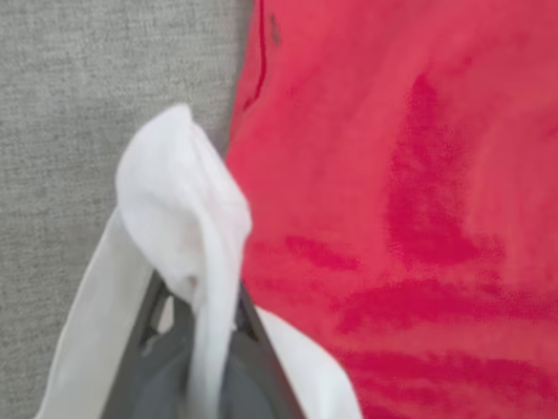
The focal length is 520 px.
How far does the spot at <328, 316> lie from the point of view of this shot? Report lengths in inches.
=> About 5 inches from the camera.
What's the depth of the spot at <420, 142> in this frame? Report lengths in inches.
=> 6 inches or so.
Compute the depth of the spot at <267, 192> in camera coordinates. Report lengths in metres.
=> Approximately 0.13 metres.
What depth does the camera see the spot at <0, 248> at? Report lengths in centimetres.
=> The depth is 12 centimetres.
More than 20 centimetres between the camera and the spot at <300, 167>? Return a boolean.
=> False
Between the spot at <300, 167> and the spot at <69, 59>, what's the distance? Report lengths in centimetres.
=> It comes to 7 centimetres.
